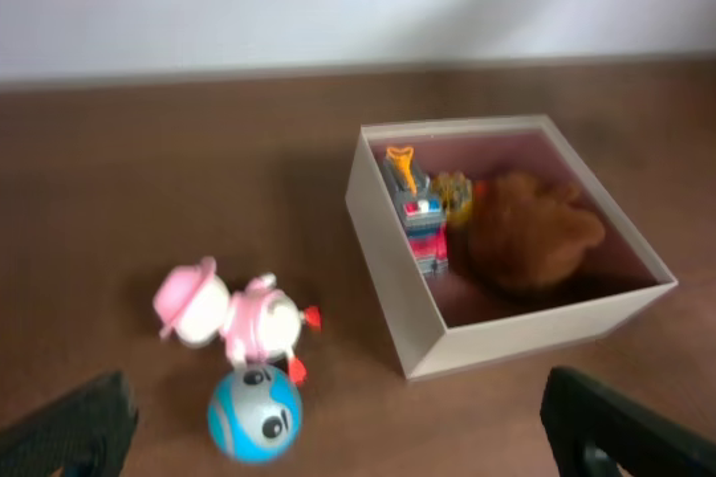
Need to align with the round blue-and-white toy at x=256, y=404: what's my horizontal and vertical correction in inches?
2.0in left, 4.9in down
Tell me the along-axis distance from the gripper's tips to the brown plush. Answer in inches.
approximately 9.7in
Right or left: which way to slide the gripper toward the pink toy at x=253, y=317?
left
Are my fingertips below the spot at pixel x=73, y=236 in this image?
yes
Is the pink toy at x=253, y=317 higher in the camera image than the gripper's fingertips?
yes
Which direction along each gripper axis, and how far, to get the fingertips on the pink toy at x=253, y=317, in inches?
2.4in left, 4.3in down, 6.9in forward
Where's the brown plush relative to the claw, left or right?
right
